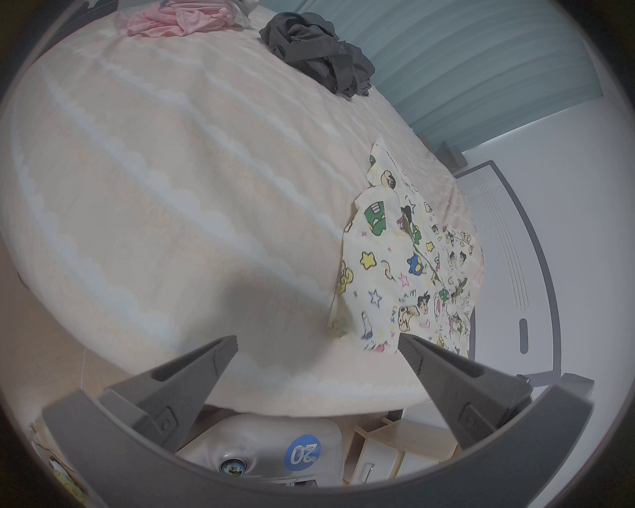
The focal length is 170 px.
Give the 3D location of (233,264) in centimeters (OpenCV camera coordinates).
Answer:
(-5.7, 0.7, 11.2)

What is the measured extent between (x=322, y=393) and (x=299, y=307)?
88 mm

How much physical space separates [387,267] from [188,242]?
223mm

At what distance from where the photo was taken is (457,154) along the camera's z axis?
1101mm

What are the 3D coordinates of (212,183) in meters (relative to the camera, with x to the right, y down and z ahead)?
(-0.080, -0.054, 0.114)

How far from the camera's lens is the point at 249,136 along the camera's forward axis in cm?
14.9

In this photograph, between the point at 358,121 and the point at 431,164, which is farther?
the point at 431,164

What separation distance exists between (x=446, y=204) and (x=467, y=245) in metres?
0.199

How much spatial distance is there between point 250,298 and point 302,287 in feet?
0.148

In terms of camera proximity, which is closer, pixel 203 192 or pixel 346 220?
pixel 203 192

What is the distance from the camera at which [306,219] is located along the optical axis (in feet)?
0.546

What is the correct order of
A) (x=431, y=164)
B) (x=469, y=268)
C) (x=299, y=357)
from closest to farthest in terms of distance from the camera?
(x=299, y=357) → (x=469, y=268) → (x=431, y=164)

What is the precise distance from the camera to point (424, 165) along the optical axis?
67.7 centimetres

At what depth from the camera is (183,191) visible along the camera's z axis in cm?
9.8

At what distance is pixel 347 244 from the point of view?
191 millimetres

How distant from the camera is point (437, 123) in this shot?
41.53 inches

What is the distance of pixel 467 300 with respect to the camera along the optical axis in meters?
0.507

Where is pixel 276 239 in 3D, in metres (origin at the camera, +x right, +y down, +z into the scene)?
(-0.033, -0.012, 0.139)

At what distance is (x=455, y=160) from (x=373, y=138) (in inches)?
51.94

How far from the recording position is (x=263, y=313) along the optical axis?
0.385ft

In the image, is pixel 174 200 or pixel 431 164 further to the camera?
pixel 431 164

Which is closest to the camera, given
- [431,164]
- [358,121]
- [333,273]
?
[333,273]

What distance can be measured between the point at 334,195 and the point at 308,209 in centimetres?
4.9
